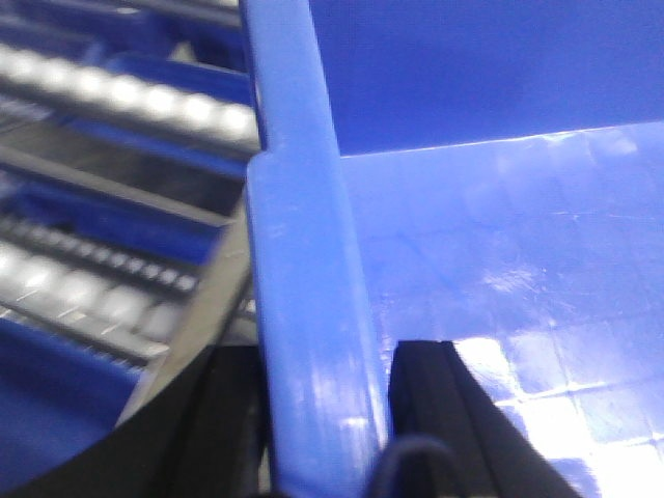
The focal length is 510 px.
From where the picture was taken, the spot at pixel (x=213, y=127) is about 461 millimeters away.
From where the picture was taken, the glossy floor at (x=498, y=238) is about 284 millimeters away.
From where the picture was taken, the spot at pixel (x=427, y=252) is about 299 millimeters away.
